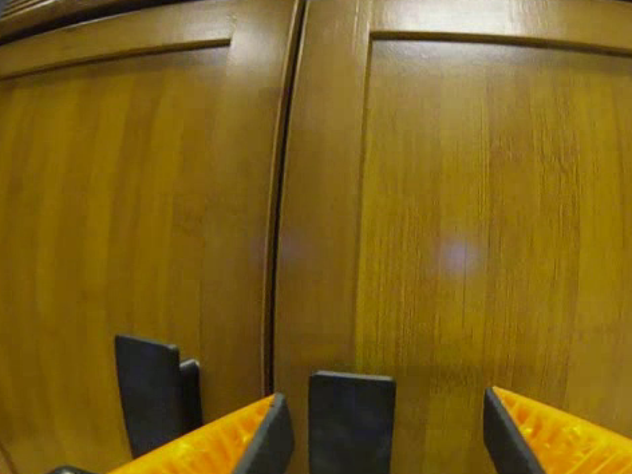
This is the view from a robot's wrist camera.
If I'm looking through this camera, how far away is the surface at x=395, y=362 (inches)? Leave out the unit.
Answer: 6.8
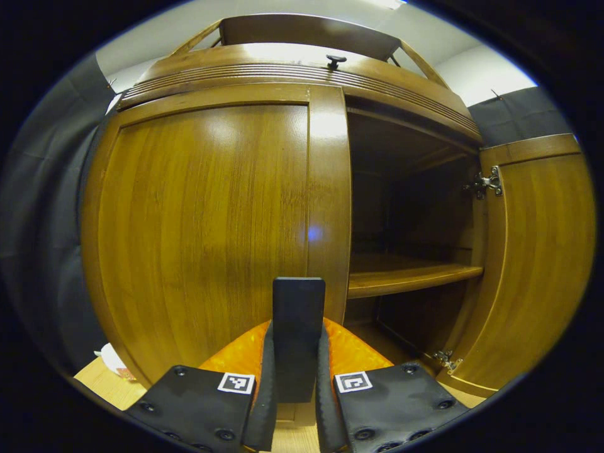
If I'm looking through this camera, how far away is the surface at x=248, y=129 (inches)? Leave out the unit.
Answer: 6.1
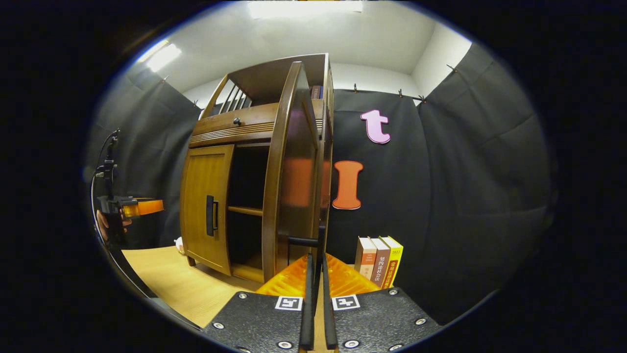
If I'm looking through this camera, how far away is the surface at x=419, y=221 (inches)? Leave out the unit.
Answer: 30.7
